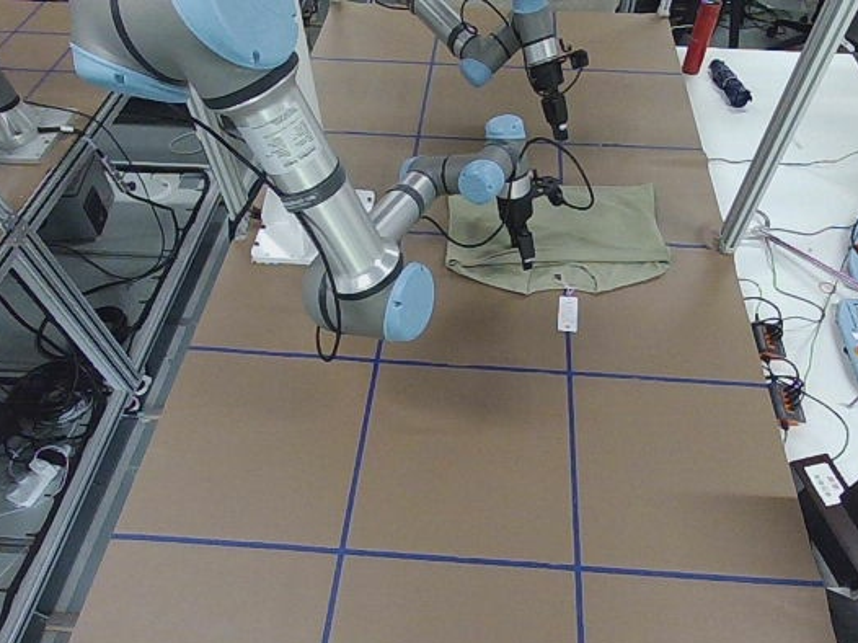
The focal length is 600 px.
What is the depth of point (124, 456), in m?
2.05
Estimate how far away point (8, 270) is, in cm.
153.0
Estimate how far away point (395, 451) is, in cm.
112.9
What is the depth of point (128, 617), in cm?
95.8
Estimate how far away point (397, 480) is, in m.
1.10
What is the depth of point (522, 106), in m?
1.80
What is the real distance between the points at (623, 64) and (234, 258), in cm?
140.9
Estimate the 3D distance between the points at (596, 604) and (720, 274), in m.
0.84
